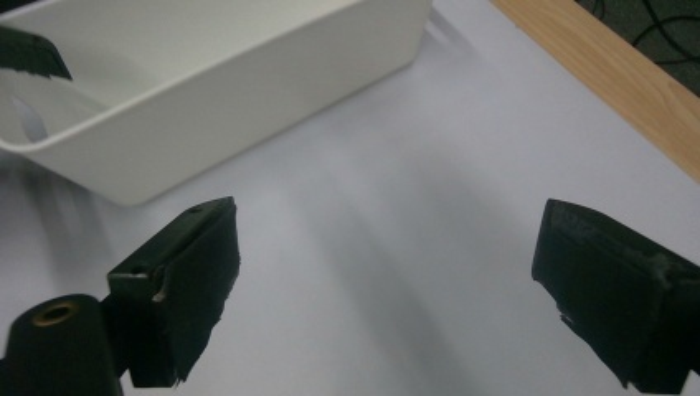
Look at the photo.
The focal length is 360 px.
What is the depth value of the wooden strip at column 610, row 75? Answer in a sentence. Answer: It's about 12.9 in away.
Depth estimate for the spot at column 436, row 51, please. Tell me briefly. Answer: Somewhere near 12.4 in.
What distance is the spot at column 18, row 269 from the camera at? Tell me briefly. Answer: Estimated at 9.5 in.
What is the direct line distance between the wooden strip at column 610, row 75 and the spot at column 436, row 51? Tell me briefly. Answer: roughly 6.4 in
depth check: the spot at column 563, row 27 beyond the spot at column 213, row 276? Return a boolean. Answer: True
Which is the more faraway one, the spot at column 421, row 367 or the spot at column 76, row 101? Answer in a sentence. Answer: The spot at column 76, row 101 is the farther one.
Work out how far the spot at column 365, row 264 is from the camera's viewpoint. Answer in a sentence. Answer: The spot at column 365, row 264 sits about 9.6 in away.
